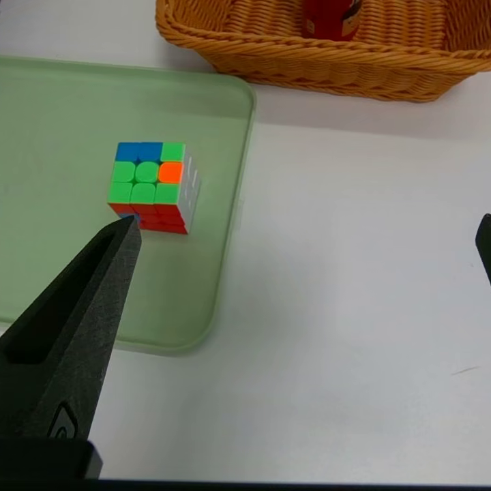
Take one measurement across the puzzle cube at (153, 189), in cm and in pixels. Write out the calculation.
Real span ≈ 7.4 cm
Edge pixels: (146, 229), (162, 143)
Apparent span = √((162 - 146)² + (229 - 143)²) = 87 px
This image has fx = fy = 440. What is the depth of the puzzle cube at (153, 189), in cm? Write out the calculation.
Distance = focal length · real span / apparent span = 440 · 7.4 / 87 = 37.4 cm
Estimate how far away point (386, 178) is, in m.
0.40
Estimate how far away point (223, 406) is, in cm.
33.6
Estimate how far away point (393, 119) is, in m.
0.43
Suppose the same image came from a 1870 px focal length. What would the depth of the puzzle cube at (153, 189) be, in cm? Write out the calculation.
Distance = focal length · real span / apparent span = 1870 · 7.4 / 87 = 159.1 cm
